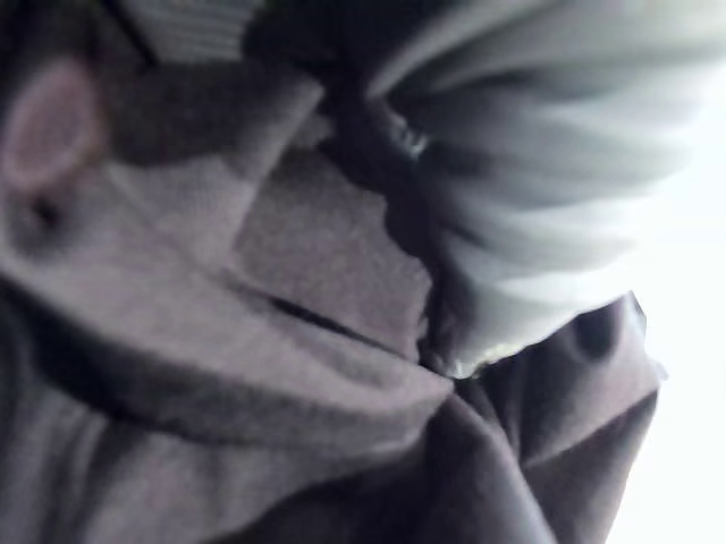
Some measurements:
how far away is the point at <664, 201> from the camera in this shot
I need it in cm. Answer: About 6.5 cm.
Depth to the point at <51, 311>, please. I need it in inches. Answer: About 2.4 in.
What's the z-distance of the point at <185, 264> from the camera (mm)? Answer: About 77 mm.
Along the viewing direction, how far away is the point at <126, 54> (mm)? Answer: About 85 mm.
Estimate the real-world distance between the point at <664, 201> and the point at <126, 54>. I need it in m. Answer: About 0.126 m.
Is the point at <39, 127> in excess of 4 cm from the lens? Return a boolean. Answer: True
